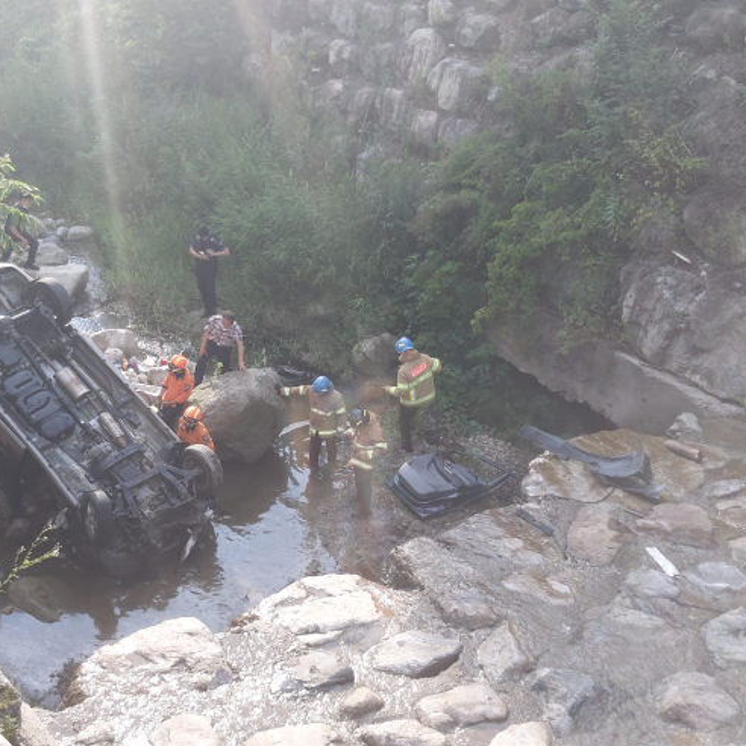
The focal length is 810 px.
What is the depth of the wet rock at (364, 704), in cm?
496.1
